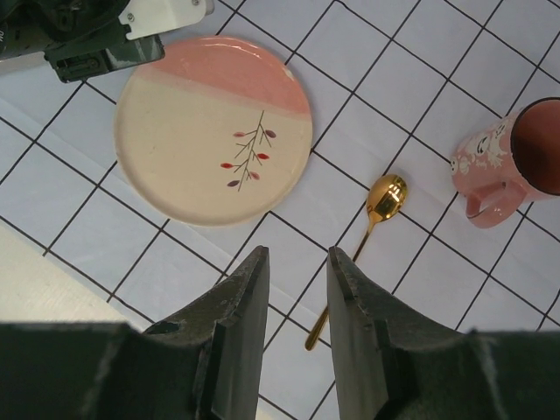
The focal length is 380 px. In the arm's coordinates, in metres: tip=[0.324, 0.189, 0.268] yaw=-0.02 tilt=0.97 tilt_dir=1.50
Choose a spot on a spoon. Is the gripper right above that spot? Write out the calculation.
Spoon: pixel (388, 192)
Where the gripper would land: (282, 243)
Error right in the picture ~ 0.112 m
Error up in the picture ~ 0.054 m
Picture right, in the arm's axes = (cos(yaw), sin(yaw)) = (cos(-0.02), sin(-0.02)) = (1.000, -0.020)
Picture up, in the arm's axes = (-sin(yaw), cos(yaw)) = (0.020, 1.000)
Move = error right * picture right + error up * picture up = 0.112 * (1.000, -0.020) + 0.054 * (0.020, 1.000) = (0.113, 0.052) m
New position = tip + move = (0.324, 0.189) + (0.113, 0.052) = (0.437, 0.241) m
Distance to move = sqrt(0.113**2 + 0.052**2) = 0.124 m
Lined up (within 0.02 m)? 0.124 >= 0.02, so no
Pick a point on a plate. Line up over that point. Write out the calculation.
Plate: pixel (213, 126)
Where the gripper would land: (282, 243)
Error right in the picture ~ -0.076 m
Error up in the picture ~ 0.127 m
Picture right, in the arm's axes = (cos(yaw), sin(yaw)) = (cos(-0.02), sin(-0.02)) = (1.000, -0.020)
Picture up, in the arm's axes = (-sin(yaw), cos(yaw)) = (0.020, 1.000)
Move = error right * picture right + error up * picture up = -0.076 * (1.000, -0.020) + 0.127 * (0.020, 1.000) = (-0.073, 0.129) m
New position = tip + move = (0.324, 0.189) + (-0.073, 0.129) = (0.251, 0.318) m
Distance to move = sqrt((-0.073)**2 + 0.129**2) = 0.148 m
Already lined up (within 0.02 m)? 0.148 >= 0.02, so no
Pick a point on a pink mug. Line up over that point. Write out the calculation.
Pink mug: pixel (532, 159)
Where the gripper would land: (282, 243)
Error right in the picture ~ 0.256 m
Error up in the picture ~ 0.086 m
Picture right, in the arm's axes = (cos(yaw), sin(yaw)) = (cos(-0.02), sin(-0.02)) = (1.000, -0.020)
Picture up, in the arm's axes = (-sin(yaw), cos(yaw)) = (0.020, 1.000)
Move = error right * picture right + error up * picture up = 0.256 * (1.000, -0.020) + 0.086 * (0.020, 1.000) = (0.258, 0.081) m
New position = tip + move = (0.324, 0.189) + (0.258, 0.081) = (0.582, 0.270) m
Distance to move = sqrt(0.258**2 + 0.081**2) = 0.270 m
Already lined up (within 0.02 m)? 0.270 >= 0.02, so no
